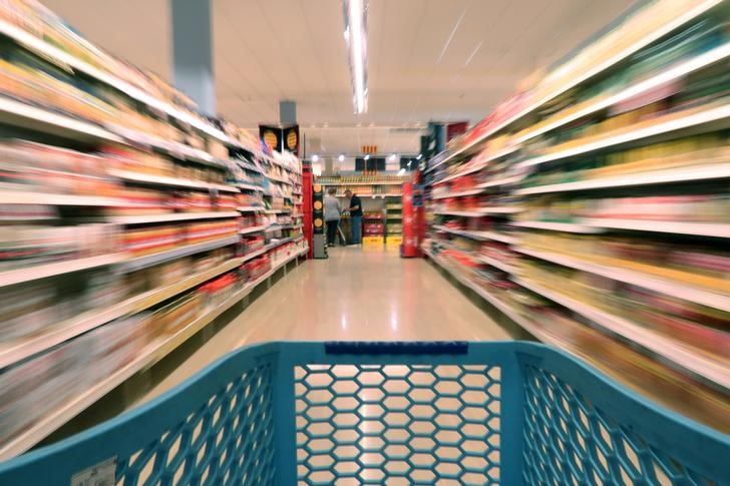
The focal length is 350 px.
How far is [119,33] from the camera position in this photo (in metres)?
5.36

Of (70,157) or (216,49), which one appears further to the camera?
(216,49)

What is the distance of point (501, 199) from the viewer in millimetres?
3643

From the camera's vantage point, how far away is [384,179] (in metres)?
12.6

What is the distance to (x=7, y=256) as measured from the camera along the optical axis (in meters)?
1.36

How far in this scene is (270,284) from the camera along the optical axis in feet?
17.7

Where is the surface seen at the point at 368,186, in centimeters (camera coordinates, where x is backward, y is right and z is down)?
(-1262, 13, -201)

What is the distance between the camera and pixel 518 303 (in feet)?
9.92

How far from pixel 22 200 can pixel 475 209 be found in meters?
4.18

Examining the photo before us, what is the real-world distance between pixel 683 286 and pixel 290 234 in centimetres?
624

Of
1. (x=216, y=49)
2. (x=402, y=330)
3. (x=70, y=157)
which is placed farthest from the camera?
(x=216, y=49)

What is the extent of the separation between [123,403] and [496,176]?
367 centimetres

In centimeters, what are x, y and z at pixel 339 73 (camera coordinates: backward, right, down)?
(-701, -51, -338)

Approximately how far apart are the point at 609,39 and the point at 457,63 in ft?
17.4

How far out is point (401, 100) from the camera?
8.93 meters

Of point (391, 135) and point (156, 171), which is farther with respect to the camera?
point (391, 135)

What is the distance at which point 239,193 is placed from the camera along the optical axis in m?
4.12

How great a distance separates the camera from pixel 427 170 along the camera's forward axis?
8.06 m

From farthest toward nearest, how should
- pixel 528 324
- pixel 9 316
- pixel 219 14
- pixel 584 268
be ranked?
pixel 219 14
pixel 528 324
pixel 584 268
pixel 9 316

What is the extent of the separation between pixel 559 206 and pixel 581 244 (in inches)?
15.0

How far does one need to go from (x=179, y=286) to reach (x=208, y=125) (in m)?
1.52

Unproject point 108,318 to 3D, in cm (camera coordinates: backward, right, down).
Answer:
(-185, -135, 40)
